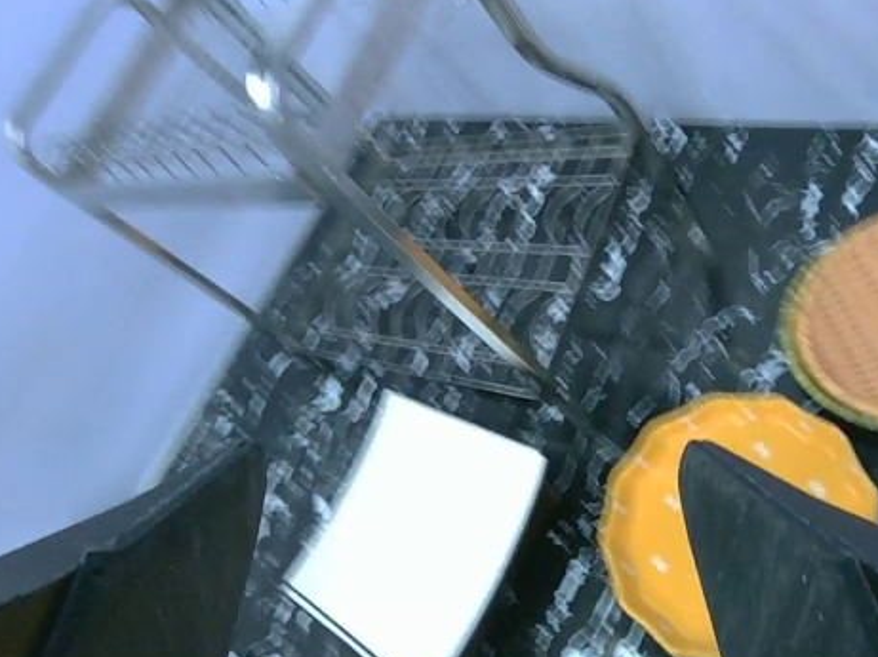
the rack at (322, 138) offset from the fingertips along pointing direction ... 28 cm
